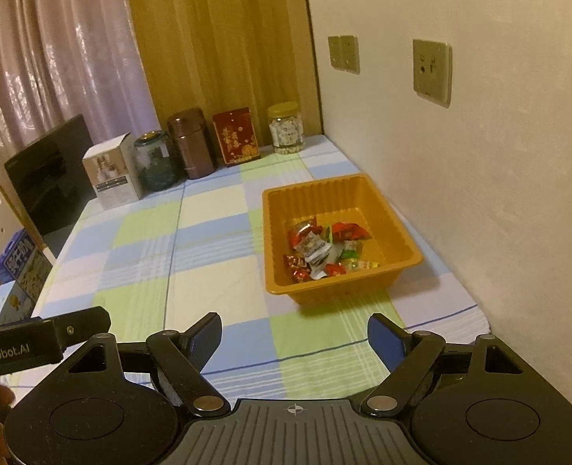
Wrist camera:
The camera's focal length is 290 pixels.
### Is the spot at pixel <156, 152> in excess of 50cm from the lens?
yes

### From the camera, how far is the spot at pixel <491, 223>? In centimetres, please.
31.3cm

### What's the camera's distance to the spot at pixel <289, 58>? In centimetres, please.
78.6cm

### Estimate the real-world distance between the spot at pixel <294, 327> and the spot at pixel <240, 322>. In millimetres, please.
81mm

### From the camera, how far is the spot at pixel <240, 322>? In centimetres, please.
41.8cm

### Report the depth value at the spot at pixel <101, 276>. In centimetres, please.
55.8cm

